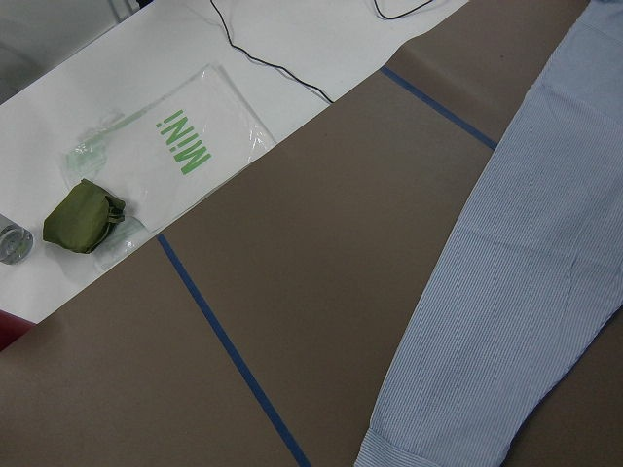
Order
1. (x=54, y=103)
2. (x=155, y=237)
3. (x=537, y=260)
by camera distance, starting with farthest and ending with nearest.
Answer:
1. (x=54, y=103)
2. (x=155, y=237)
3. (x=537, y=260)

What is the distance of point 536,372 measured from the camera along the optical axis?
0.43m

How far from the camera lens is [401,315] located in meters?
0.49

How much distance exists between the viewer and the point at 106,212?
0.74m

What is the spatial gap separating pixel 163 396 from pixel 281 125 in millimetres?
487

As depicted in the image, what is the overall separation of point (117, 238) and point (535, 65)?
2.249 feet

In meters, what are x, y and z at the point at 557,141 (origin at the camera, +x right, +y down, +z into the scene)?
(0.295, -0.114, 0.543)

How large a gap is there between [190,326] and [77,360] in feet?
0.50

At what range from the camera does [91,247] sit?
2.378 ft

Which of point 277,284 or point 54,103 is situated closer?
point 277,284

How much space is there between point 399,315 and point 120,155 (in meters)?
0.63

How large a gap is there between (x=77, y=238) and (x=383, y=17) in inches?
26.90

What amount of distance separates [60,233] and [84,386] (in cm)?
31.2

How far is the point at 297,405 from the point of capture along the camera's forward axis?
1.555 ft

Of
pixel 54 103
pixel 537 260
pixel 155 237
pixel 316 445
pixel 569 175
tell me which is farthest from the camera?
pixel 54 103

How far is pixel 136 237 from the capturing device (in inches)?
29.59

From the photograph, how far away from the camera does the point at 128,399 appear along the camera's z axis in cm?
52.0

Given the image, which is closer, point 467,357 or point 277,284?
point 467,357

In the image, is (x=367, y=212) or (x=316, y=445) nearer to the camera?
(x=316, y=445)

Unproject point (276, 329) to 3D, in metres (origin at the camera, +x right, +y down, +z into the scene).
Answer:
(-0.040, 0.107, 0.518)

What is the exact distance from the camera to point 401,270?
0.51 m

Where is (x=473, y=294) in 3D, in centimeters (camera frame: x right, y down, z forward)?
(17.2, 6.2, 48.3)

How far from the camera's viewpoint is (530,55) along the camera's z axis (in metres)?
0.61
